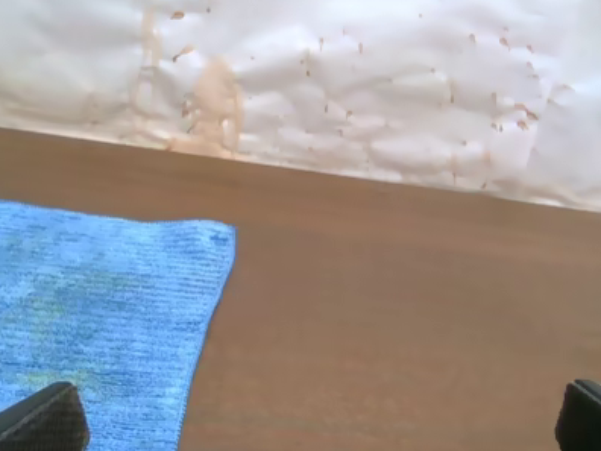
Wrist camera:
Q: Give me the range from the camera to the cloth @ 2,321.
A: approx. 32.8 centimetres
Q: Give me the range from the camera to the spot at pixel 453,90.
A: approx. 57.0 centimetres
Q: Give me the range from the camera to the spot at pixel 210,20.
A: approx. 54.9 centimetres
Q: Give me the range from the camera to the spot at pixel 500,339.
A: approx. 38.5 centimetres
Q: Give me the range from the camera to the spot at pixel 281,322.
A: approx. 36.6 centimetres
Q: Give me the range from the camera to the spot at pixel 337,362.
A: approx. 34.0 centimetres
